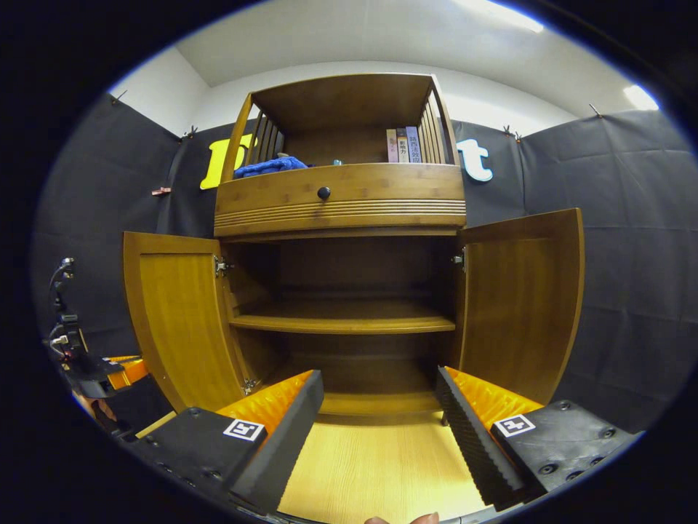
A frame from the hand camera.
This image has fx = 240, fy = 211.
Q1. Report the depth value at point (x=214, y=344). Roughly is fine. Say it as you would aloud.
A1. forty-three centimetres

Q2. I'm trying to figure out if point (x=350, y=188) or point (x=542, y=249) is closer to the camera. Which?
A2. point (x=542, y=249)

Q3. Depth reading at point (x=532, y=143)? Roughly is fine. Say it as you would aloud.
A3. eighty-two centimetres

